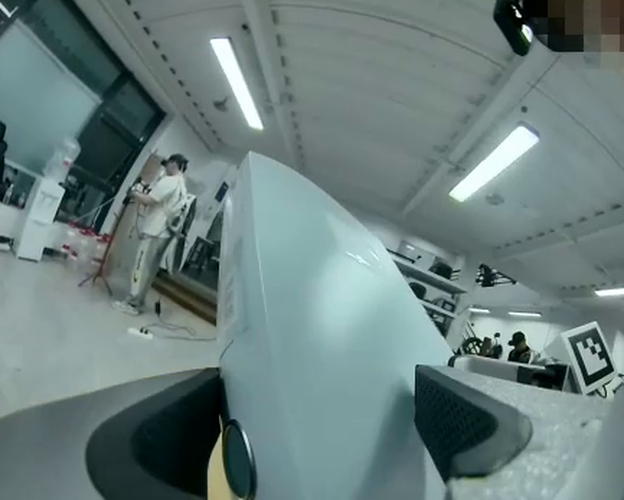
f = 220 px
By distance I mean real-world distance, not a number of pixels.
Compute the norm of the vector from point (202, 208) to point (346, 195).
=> About 320 centimeters.
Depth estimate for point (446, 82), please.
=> It's about 138 centimeters away.
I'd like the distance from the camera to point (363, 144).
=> Looks like 266 centimeters.
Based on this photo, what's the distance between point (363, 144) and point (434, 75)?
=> It comes to 133 centimeters.
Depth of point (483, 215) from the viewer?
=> Approximately 268 centimeters.
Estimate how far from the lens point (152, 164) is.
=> Estimated at 273 centimeters.
